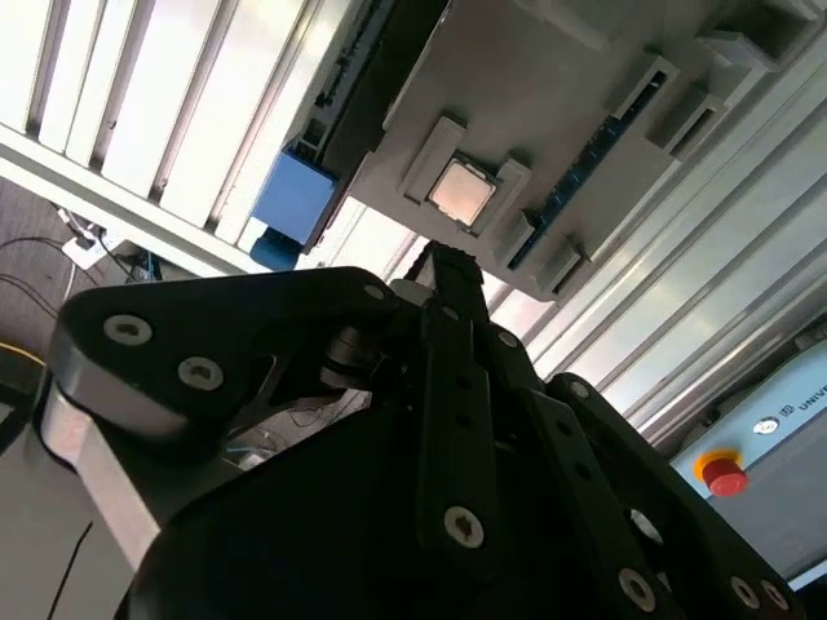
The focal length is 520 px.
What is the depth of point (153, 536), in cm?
6.2
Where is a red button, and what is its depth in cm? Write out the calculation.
Location: (725, 478)
Endpoints: (714, 459), (735, 493)
Span in the image = √((735 - 714)² + (493 - 459)²) = 40 px
Real span ≈ 2.9 cm
Depth = focal length × real span / span in the image = 520 × 2.9 / 40 = 37.7 cm
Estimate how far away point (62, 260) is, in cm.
131.0
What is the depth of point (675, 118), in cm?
28.7
